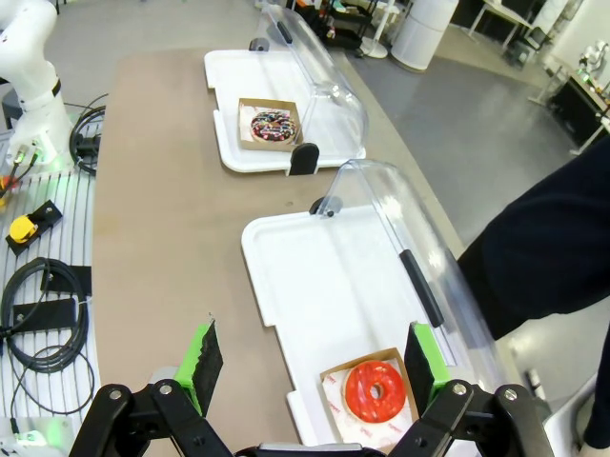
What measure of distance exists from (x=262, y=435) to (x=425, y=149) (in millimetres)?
2369

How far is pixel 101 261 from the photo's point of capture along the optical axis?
488mm

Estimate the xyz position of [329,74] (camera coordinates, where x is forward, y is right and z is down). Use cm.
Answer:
(58.8, 4.3, -29.6)

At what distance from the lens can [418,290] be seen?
360mm

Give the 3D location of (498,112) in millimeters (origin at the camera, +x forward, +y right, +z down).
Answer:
(3162, 2072, -1324)

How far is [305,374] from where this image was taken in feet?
1.535

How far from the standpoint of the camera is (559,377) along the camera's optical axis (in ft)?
5.322

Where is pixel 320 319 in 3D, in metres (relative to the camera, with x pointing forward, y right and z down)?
(0.522, 0.023, 0.129)

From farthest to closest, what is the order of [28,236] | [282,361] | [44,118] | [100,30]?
[100,30]
[44,118]
[28,236]
[282,361]

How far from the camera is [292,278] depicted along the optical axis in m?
0.546

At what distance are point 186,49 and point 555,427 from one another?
52.55 inches

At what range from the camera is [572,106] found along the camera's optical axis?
11.980 ft

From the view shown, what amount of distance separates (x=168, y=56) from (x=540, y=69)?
23.515ft

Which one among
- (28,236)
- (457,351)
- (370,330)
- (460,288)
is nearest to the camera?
(457,351)

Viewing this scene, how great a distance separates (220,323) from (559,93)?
218.28 inches

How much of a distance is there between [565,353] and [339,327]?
214.7cm

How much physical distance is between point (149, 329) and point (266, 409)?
20.3 cm

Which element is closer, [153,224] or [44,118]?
[153,224]

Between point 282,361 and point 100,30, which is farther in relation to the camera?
point 100,30

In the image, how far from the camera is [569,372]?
165.1 centimetres

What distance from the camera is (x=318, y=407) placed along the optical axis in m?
0.443

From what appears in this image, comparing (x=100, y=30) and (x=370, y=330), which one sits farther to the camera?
(x=100, y=30)

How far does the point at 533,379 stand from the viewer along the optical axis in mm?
1543
